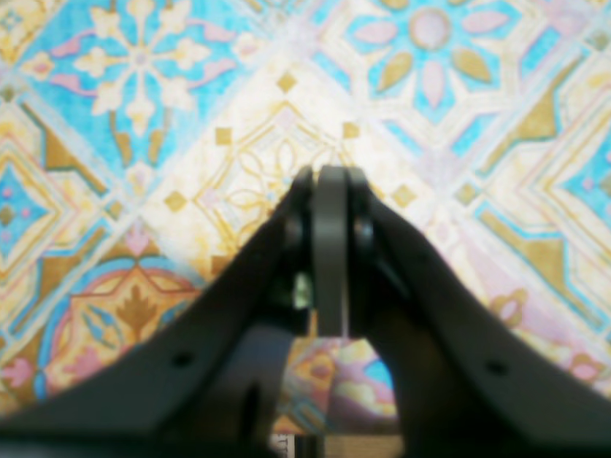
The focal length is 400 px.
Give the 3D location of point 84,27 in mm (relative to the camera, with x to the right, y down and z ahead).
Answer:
(-98, -90, 182)

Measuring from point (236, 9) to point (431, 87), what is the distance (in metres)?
0.089

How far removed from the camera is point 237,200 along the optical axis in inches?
6.52

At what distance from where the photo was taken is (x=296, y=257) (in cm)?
8.9

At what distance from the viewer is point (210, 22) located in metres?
0.172

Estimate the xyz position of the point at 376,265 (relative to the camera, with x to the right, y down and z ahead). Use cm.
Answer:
(1.5, 0.8, 8.5)

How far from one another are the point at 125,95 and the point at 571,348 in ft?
0.673

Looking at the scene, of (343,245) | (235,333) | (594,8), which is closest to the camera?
(235,333)

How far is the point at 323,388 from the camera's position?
155 millimetres

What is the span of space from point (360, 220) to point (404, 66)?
96 mm

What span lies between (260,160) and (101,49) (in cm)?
8.9

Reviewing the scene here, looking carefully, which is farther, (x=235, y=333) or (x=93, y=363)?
(x=93, y=363)

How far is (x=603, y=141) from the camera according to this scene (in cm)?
13.9

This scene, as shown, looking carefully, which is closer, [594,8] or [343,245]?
[343,245]

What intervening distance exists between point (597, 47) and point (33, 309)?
25.1 cm

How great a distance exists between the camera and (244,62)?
16.8 cm

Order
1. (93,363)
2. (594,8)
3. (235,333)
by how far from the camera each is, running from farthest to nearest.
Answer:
(93,363) → (594,8) → (235,333)

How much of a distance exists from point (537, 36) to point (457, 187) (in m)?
0.066

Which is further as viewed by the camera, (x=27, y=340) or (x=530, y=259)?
(x=27, y=340)

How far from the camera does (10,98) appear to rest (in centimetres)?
18.7

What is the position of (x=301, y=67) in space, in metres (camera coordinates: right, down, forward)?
(-0.001, -0.067, 0.163)

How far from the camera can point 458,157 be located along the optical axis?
0.149m

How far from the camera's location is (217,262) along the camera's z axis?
0.166 metres
